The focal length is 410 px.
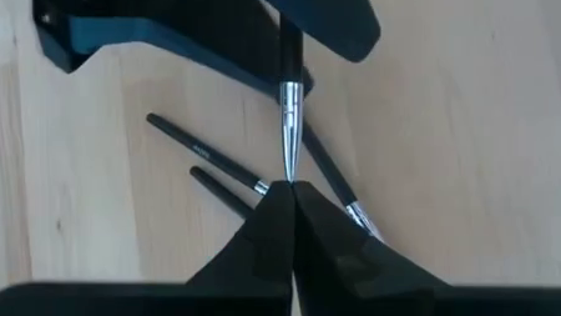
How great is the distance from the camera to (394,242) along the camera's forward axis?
20.3 cm

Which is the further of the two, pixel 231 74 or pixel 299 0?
pixel 231 74

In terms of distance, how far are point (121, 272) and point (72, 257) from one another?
40 millimetres

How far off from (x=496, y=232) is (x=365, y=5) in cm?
13.7

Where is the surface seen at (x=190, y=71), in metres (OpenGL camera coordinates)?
(-0.055, 0.052, -0.240)

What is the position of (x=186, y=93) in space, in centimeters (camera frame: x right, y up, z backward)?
(-5.7, 3.9, -23.9)

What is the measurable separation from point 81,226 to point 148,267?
0.189 ft

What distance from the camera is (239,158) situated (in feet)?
0.748

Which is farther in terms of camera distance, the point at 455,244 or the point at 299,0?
the point at 455,244

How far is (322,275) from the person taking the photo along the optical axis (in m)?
0.075

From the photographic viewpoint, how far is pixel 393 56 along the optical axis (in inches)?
8.08

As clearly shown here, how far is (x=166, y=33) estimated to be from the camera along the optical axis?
12.2 cm

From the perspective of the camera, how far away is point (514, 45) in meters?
0.190

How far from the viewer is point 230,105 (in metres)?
0.231

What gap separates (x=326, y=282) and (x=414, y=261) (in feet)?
0.463

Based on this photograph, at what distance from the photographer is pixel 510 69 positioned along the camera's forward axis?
190 mm

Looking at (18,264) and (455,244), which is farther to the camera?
(18,264)

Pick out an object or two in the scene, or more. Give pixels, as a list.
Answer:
- silver ferrule (289, 154)
